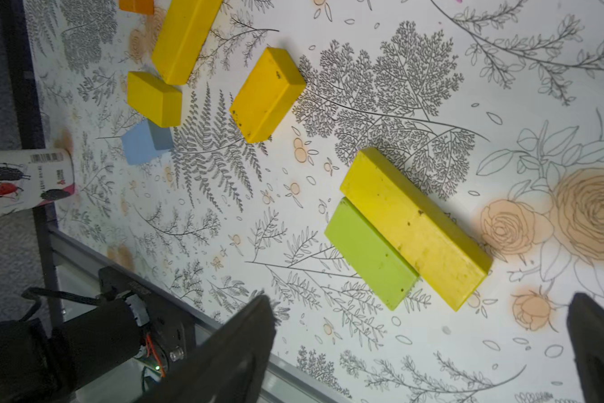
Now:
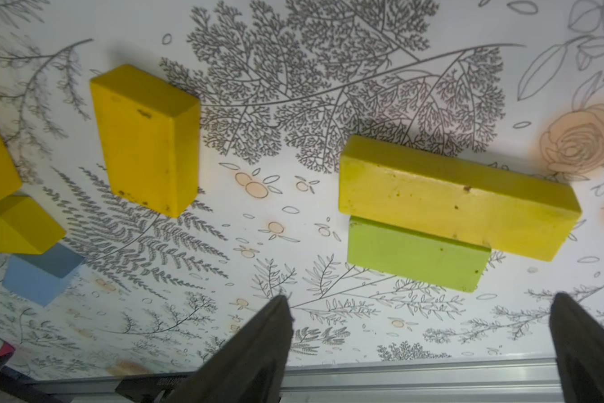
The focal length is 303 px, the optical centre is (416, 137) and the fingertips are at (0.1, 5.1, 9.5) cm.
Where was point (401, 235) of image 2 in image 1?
[366, 227]
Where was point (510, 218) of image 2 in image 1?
[439, 252]
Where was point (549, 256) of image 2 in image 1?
[457, 305]
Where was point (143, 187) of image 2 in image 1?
[246, 113]
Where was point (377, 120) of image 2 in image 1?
[391, 145]
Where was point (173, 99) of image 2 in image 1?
[295, 76]
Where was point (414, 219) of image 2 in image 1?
[380, 218]
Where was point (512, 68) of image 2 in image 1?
[478, 151]
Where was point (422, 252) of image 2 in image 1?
[373, 250]
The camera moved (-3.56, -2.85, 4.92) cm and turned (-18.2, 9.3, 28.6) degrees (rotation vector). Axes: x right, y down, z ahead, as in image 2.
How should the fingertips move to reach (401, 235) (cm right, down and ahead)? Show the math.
Match in image 1: (366, 227)
Lens distortion: small
With the camera's turn undone = (366, 227) rotated by (18.2, -9.3, -28.6) degrees = (345, 157)
Disparity in y = 157 − 235 = -78 px
Pixels from centre = 157 − 137 = 20 px
Depth = (focal length × move down − pixels from centre × move ahead) / disparity = (303 × (-2.85) − 20 × 4.92) / (-78) = (-863.55 − 98.4) / (-78) = -961.95 / (-78) = 12.3 cm
Right of the camera ≈ -0.6 cm
Down from the camera ≈ 3.7 cm
Offset = (right, down, depth) − fingertips = (-0.6, 3.7, 12.3) − (0.1, 5.1, 9.5) = (-0.7, -1.4, 2.8) cm
Would closing now pinch that exact spot? no
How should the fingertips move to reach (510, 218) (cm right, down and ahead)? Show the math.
Match in image 1: (439, 252)
Lens distortion: small
With the camera's turn undone = (439, 252) rotated by (18.2, -9.3, -28.6) degrees = (417, 142)
Disparity in x = 417 − 510 = -93 px
Pixels from centre = 417 − 416 = 1 px
Depth = (focal length × move right − pixels from centre × move ahead) / disparity = (303 × (-3.56) − 1 × 4.92) / (-93) = (-1078.68 − 4.92) / (-93) = -1083.6 / (-93) = 11.7 cm
Right of the camera ≈ 3.6 cm
Down from the camera ≈ 2.9 cm
Offset = (right, down, depth) − fingertips = (3.6, 2.9, 11.7) − (0.1, 5.1, 9.5) = (3.5, -2.2, 2.2) cm
Would closing now pinch that exact spot? no
